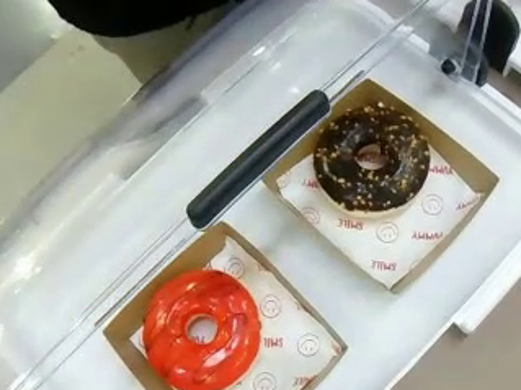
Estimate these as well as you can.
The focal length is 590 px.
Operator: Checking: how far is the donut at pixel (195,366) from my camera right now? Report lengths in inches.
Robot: 16.8 in
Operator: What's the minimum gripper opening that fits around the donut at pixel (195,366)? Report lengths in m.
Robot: 0.089 m
